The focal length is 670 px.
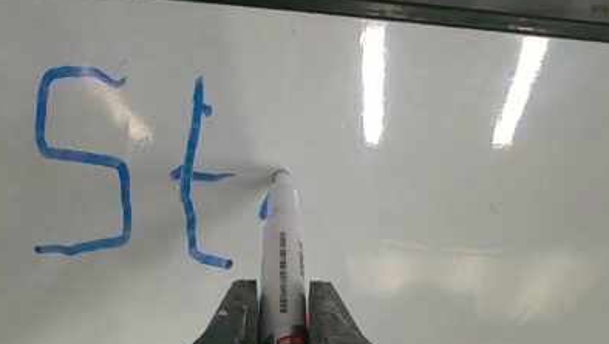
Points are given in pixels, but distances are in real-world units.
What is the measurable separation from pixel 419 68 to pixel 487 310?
86mm

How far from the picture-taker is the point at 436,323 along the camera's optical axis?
0.732ft

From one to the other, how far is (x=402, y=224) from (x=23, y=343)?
12.9cm

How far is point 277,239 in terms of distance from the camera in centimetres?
16.8

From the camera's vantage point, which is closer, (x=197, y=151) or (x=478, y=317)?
(x=197, y=151)

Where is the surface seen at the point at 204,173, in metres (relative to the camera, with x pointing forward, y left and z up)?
(0.202, 0.030, -0.001)

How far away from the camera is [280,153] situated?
20.3 centimetres

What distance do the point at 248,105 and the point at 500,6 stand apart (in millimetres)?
421

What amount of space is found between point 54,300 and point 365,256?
10.1 centimetres

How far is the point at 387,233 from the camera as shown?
8.37 inches

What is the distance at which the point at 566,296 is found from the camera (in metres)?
0.225

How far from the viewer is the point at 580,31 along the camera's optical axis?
0.657 ft

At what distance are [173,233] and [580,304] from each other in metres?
0.139

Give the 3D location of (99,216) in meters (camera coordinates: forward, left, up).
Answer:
(0.203, 0.063, -0.014)

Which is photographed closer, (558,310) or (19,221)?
(19,221)

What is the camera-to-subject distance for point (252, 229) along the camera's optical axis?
0.209 metres

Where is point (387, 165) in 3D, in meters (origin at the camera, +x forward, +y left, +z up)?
(0.206, -0.025, 0.002)

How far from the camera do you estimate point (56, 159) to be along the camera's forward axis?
0.197 m

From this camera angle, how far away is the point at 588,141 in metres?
0.210

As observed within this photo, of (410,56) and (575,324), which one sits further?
(575,324)

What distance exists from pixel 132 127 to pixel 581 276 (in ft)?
0.508
